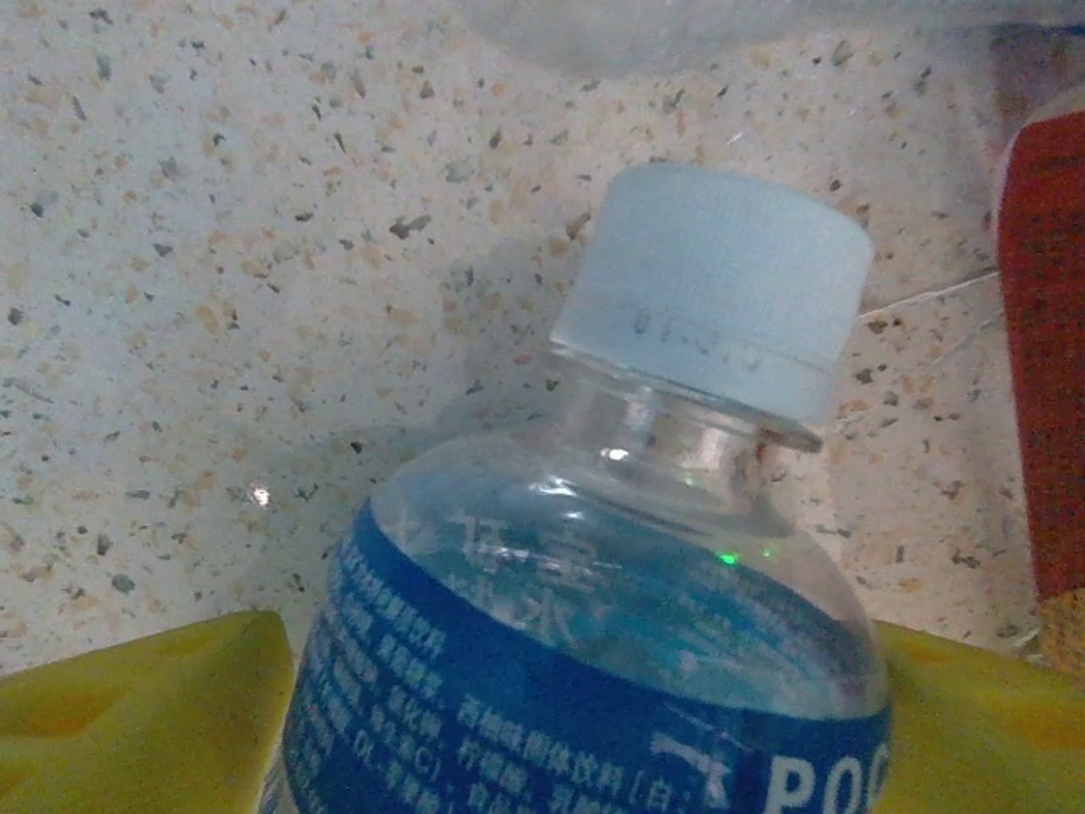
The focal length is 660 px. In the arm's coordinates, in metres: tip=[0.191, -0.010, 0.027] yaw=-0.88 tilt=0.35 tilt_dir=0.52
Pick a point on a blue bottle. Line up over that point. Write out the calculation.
Blue bottle: at (594, 679)
Going straight down, the gripper lands at: (545, 595)
Offset right in the picture ≈ 0.001 m
Offset up in the picture ≈ 0.016 m, after correcting for the viewing angle (in raw pixels, the point is below the landing spot)
Picture right, in the arm's axes = (cos(yaw), sin(yaw)) = (cos(-0.88), sin(-0.88)) = (0.637, -0.771)
Picture up, in the arm's axes = (-sin(yaw), cos(yaw)) = (0.771, 0.637)
Move = offset right * picture right + offset up * picture up = 0.001 * (0.637, -0.771) + 0.016 * (0.771, 0.637) = (0.013, 0.009) m
Target = tip + move = (0.191, -0.010) + (0.013, 0.009) = (0.204, -0.001) m
Length of the move = sqrt(0.013^2 + 0.009^2) = 0.016 m
Lined up to begin with (within 0.02 m)? 0.016 < 0.02, so yes
